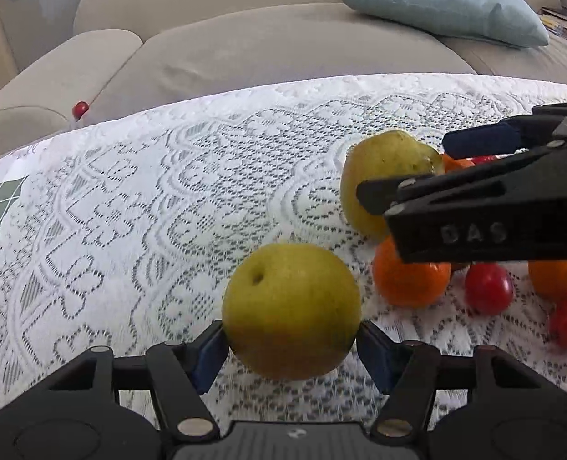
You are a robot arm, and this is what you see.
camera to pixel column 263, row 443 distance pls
roughly 55 mm
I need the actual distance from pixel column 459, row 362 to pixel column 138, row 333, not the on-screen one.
roughly 182 mm
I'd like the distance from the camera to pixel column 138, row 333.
roughly 194 mm
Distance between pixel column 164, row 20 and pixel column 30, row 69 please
roughly 484 mm
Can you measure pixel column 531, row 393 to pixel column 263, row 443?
roughly 62 mm
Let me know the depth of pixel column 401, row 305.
roughly 176 mm
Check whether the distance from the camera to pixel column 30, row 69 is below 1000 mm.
yes
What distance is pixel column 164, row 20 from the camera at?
roughly 907 mm
